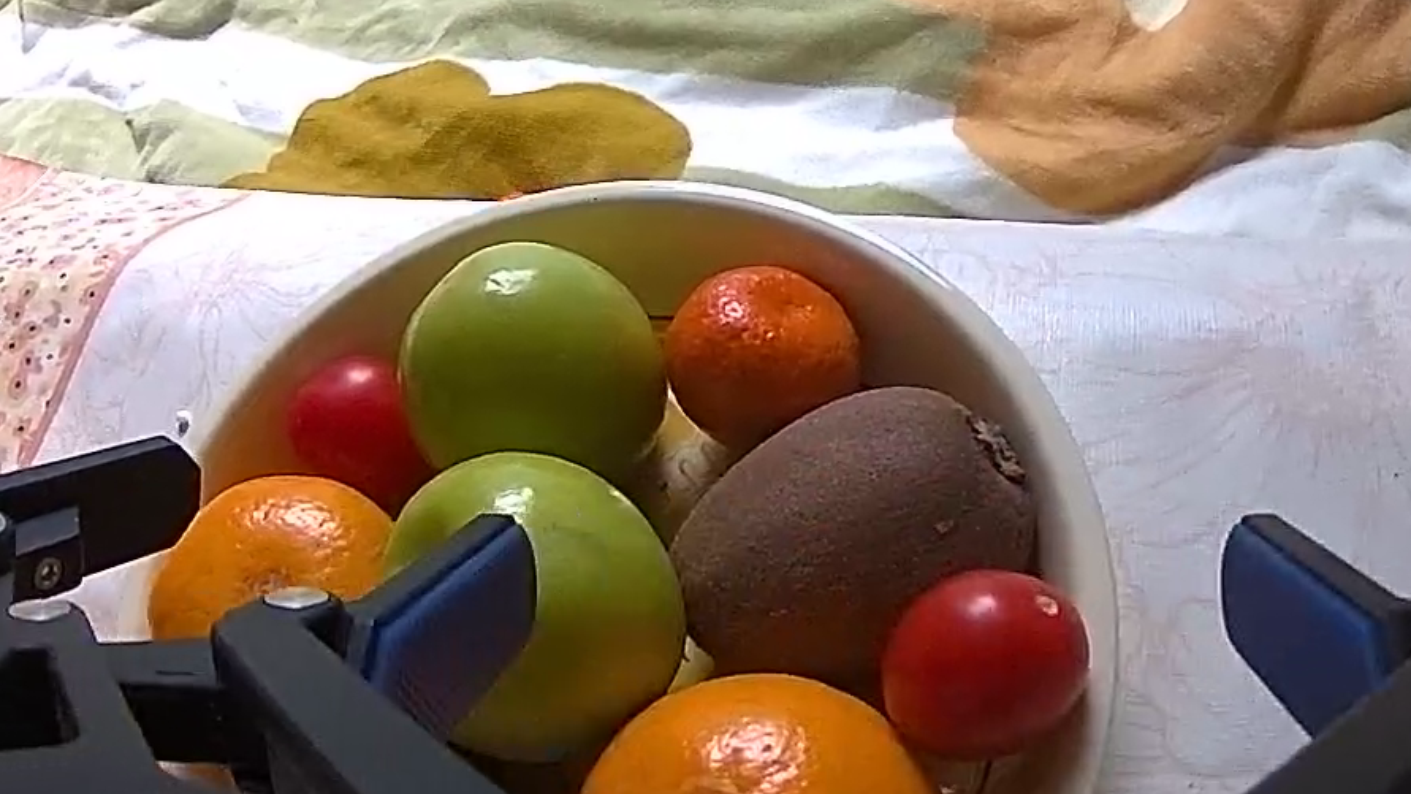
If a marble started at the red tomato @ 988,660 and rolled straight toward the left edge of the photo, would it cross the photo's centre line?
yes
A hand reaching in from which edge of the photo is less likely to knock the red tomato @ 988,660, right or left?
left
